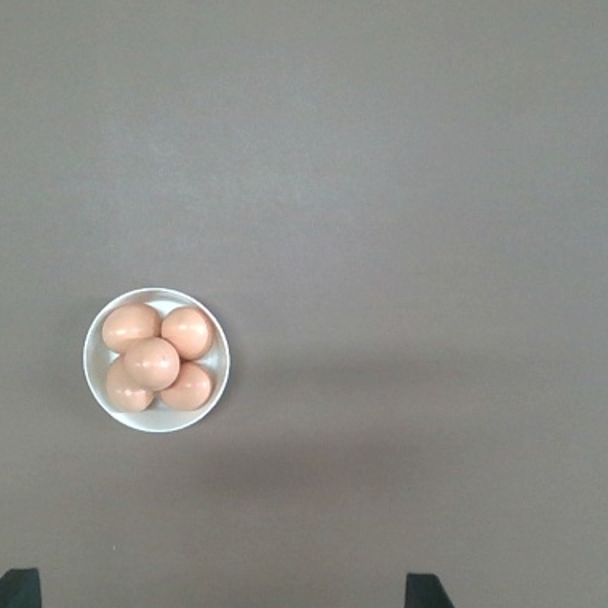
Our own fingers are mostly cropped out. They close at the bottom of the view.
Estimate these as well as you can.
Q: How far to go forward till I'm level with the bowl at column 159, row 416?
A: 0.359m
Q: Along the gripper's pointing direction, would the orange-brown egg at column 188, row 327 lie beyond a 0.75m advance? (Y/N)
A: N
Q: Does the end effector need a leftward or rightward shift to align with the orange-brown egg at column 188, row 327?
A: left
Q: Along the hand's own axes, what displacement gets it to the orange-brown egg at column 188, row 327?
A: left: 0.052m, then up: 0.049m, then forward: 0.340m
